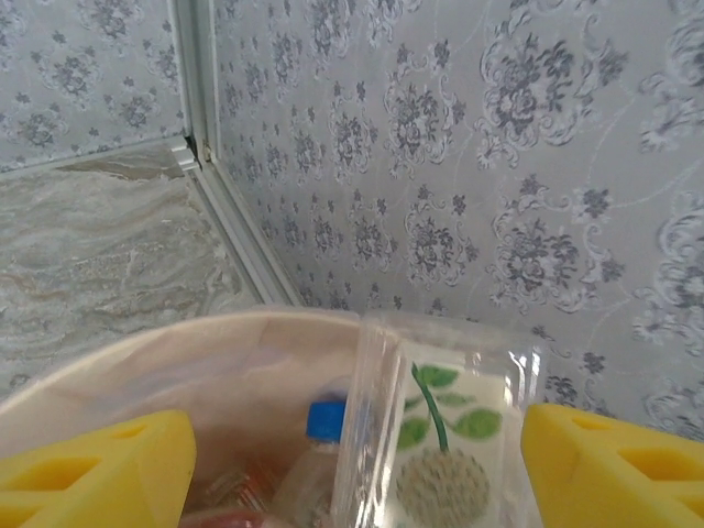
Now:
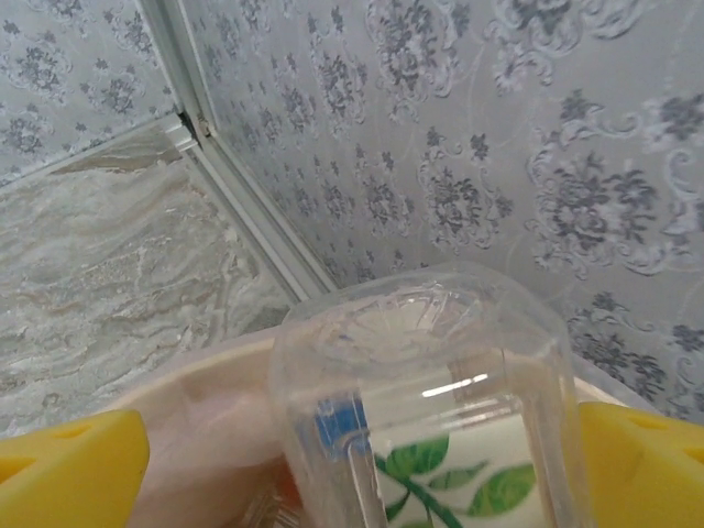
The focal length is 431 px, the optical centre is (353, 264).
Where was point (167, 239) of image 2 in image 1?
[159, 246]
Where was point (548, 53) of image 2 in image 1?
[516, 146]
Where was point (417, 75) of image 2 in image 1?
[418, 144]
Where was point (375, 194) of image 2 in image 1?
[364, 232]
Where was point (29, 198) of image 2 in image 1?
[30, 187]
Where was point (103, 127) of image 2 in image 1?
[114, 135]
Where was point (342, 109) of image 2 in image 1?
[349, 159]
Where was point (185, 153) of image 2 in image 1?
[187, 172]
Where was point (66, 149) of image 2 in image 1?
[74, 149]
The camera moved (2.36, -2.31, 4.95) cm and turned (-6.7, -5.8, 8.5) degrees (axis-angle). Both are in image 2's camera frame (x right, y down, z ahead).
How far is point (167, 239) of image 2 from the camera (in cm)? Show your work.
In image 1: (159, 246)
Lens distortion: small
Without the rotation = (159, 246) rotated by (6.7, 5.8, -8.5) degrees = (204, 222)
Shift in x = 204 - 167 = 37 px
Pixels from centre = 204 - 353 = -149 px
Depth = (focal length * move right - pixels from centre * move ahead) / shift = (431 * 2.36 - (-149) * 4.95) / 37 = (1017.16 - (-737.55)) / 37 = 1754.71 / 37 = 47.4 cm
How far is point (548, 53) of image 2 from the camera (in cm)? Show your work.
In image 1: (516, 146)
Lens distortion: small
Without the rotation = (516, 146) rotated by (6.7, 5.8, -8.5) degrees = (551, 54)
Shift in x = 551 - 548 = 3 px, too small to triangulate
Depth by eye ~ 15.0 cm
